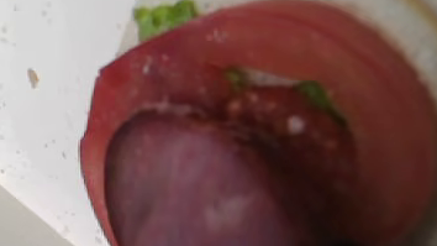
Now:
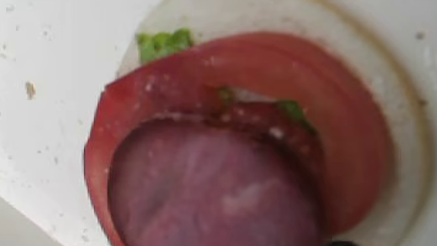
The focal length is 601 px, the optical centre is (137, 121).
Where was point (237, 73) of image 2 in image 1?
[246, 50]
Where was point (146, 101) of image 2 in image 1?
[144, 87]
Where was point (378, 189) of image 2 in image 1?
[427, 193]
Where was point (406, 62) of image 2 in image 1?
out of view
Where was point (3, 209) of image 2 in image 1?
[13, 207]
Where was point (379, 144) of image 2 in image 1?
[428, 135]
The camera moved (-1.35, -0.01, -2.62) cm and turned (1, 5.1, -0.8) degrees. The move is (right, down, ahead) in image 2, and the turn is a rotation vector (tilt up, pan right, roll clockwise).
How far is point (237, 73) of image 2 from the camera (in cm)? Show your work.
Match in image 1: (246, 50)
Lens distortion: small
Without the rotation = (246, 50) rotated by (-1, -5.1, 0.8) degrees = (192, 63)
Shift in x = 192 - 237 = -45 px
Pixels from centre = 192 - 137 = 55 px
Depth = (focal length × move right - pixels from centre × move ahead) / shift = (601 × (-1.35) - 55 × (-2.62)) / (-45) = (-811.35 - (-144.1)) / (-45) = -667.25 / (-45) = 14.8 cm
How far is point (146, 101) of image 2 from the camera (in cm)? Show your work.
Match in image 1: (144, 87)
Lens distortion: small
Without the rotation = (144, 87) rotated by (-1, -5.1, 0.8) degrees = (91, 97)
Shift in x = 91 - 146 = -55 px
Pixels from centre = 91 - 137 = -46 px
Depth = (focal length × move right - pixels from centre × move ahead) / shift = (601 × (-1.35) - (-46) × (-2.62)) / (-55) = (-811.35 - 120.52) / (-55) = -931.87 / (-55) = 16.9 cm
